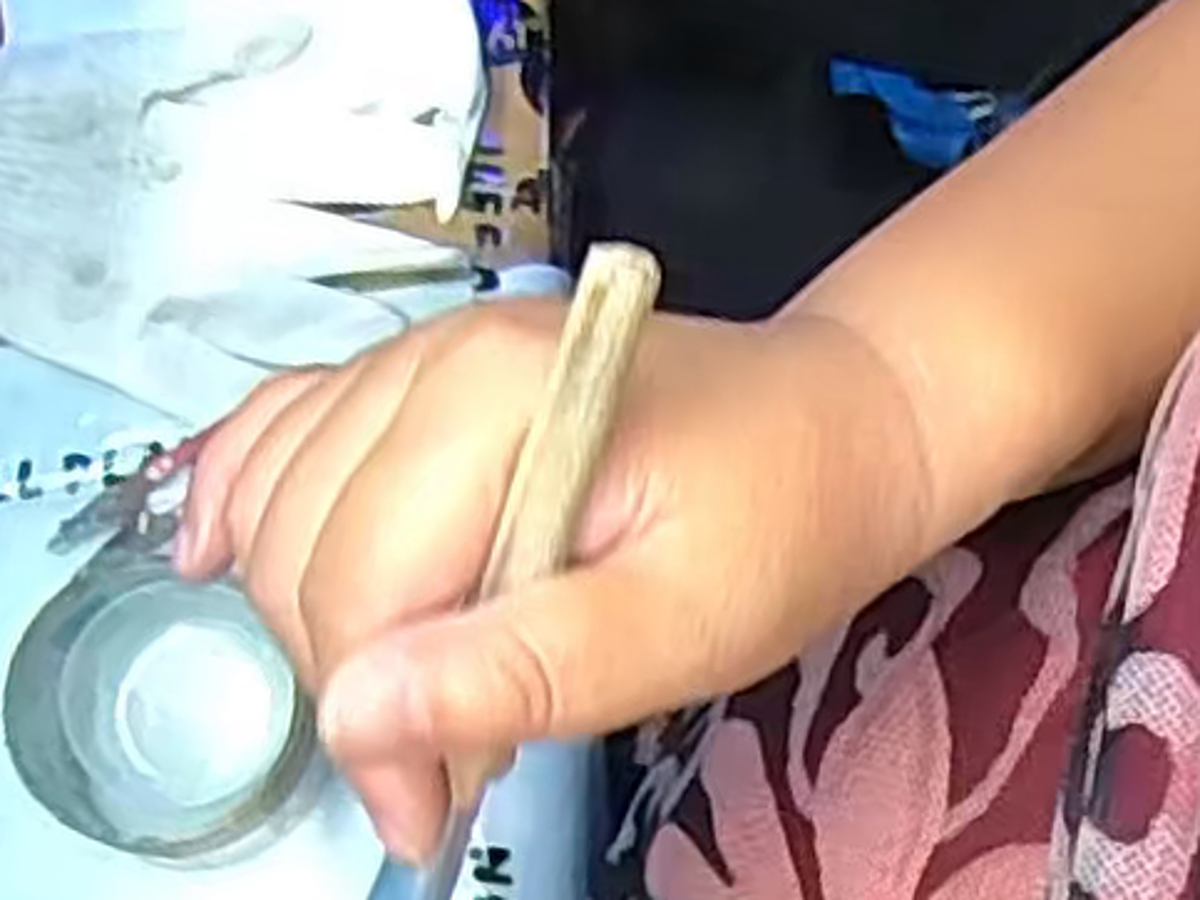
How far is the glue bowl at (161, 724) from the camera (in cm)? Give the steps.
Endpoints: (161, 550), (161, 862)
Physical span ≈ 9.0 cm
Span in pixels = 862 - 550 = 312 px
Focal length ≈ 1610 px
Depth = focal length * physical span / span in pixels = 1610 * 9.0 / 312 = 46.4 cm
